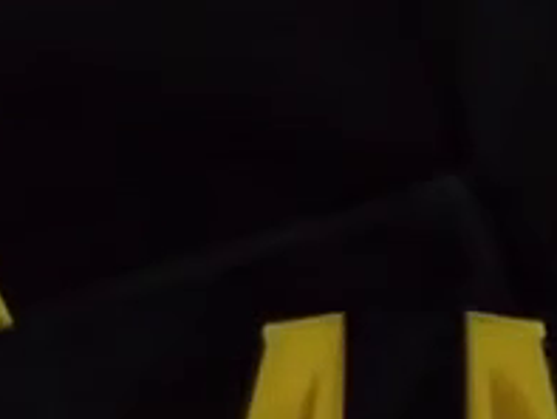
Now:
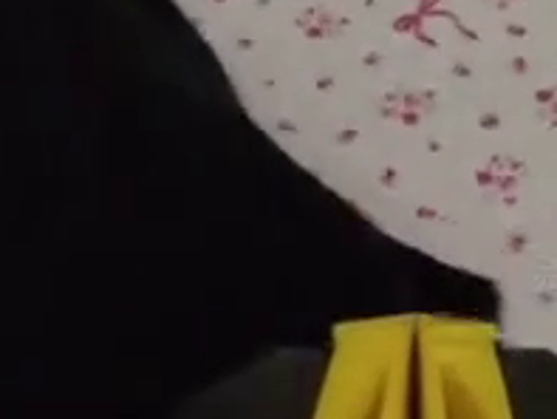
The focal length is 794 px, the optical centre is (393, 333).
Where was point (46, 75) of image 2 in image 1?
out of view
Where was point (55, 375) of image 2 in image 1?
out of view
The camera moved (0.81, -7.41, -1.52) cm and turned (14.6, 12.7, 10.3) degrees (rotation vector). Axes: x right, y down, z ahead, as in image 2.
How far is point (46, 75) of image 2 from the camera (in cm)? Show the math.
Match in image 1: out of view, so can't triangulate
Depth by eye ≈ 26.8 cm
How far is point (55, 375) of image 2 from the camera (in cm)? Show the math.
Match in image 1: out of view, so can't triangulate
Depth by eye ≈ 23.0 cm
